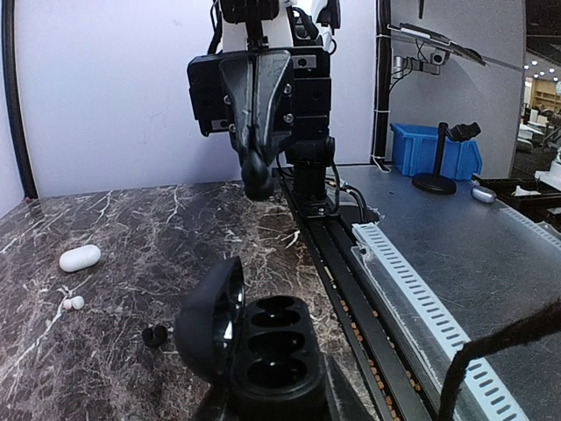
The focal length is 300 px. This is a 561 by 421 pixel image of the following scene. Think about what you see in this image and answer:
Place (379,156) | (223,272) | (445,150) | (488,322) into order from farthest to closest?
(379,156)
(445,150)
(488,322)
(223,272)

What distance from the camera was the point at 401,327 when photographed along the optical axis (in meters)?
0.276

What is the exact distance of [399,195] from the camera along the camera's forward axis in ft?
1.970

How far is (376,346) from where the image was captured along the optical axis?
260 mm

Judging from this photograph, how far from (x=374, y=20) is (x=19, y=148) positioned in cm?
103.6

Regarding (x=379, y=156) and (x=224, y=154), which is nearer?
(x=224, y=154)

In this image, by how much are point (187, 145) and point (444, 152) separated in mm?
651

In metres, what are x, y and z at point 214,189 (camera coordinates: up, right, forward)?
(0.048, -0.129, 0.650)

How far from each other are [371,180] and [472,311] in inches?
17.65

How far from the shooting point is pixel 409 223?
48.6 centimetres

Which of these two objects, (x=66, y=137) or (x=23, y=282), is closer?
(x=23, y=282)

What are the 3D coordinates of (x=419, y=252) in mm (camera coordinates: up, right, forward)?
(-59, 214, 402)

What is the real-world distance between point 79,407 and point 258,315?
229 millimetres

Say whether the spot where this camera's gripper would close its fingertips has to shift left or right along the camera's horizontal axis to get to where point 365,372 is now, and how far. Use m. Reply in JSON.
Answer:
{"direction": "right", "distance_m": 0.079}

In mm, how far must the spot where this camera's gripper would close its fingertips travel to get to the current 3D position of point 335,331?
210

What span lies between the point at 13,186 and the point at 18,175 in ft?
0.134

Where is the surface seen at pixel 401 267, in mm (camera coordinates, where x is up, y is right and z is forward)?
(-74, 169, 369)

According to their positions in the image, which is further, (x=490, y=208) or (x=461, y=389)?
(x=490, y=208)

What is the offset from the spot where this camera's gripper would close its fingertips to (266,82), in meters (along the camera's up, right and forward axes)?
(0.126, -0.006, 0.066)

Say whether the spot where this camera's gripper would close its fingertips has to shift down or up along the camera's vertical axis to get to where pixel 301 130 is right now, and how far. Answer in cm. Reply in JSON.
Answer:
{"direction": "up", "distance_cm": 11.3}

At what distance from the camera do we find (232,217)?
0.523 metres

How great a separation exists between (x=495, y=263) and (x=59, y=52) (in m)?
1.038

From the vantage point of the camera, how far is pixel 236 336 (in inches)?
3.17

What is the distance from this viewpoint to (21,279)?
33.6 centimetres

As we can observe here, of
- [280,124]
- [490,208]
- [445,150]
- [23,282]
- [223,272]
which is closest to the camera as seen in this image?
[223,272]

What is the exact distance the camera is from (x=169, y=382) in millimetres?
74

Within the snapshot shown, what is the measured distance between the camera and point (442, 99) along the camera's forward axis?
88.6 centimetres
